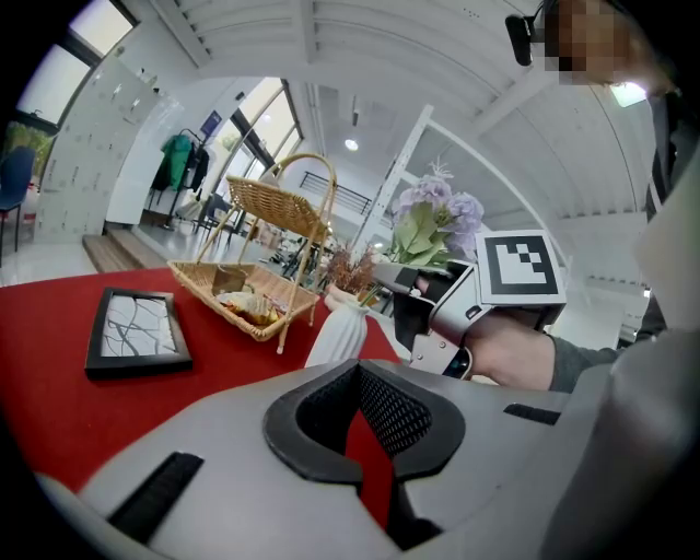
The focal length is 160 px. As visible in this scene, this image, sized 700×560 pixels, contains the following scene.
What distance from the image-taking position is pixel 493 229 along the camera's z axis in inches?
50.68

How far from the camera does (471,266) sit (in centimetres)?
10.8

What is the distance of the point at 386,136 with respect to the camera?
12.134 ft

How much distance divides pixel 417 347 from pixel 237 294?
0.746 ft

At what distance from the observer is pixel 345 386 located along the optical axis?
89mm

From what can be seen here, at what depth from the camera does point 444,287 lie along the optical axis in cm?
13.1

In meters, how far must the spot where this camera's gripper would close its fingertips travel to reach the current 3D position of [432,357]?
0.056

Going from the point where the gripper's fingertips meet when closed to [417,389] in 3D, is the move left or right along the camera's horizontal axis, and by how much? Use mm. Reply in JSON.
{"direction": "right", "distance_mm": 22}

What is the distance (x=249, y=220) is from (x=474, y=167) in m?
5.206

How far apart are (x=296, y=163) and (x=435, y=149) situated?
19.338 feet

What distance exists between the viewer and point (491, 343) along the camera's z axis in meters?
0.101

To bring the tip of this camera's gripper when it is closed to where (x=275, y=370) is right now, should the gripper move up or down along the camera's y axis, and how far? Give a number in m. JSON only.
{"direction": "down", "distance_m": 0.066}

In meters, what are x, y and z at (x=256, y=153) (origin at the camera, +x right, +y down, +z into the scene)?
(-2.464, -3.170, 3.223)

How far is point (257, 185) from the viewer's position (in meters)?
0.192

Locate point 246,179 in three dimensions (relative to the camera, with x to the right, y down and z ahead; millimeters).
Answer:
(-154, -142, 192)

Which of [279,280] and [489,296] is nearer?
[489,296]

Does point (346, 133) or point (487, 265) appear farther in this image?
point (346, 133)

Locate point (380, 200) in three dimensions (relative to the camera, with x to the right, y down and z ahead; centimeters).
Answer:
(11.4, -34.8, 68.8)

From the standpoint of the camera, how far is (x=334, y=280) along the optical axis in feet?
1.821

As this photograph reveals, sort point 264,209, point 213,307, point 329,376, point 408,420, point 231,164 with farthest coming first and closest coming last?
1. point 231,164
2. point 264,209
3. point 213,307
4. point 329,376
5. point 408,420

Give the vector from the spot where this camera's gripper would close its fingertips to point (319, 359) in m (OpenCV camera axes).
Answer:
(-0.051, 0.048, 0.084)

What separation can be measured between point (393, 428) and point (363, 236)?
68.3 cm

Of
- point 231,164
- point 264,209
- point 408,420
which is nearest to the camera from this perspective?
point 408,420

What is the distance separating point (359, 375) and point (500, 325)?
0.108 meters

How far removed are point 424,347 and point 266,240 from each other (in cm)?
514.4

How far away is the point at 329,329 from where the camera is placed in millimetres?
196

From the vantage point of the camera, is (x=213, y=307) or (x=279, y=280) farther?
(x=279, y=280)
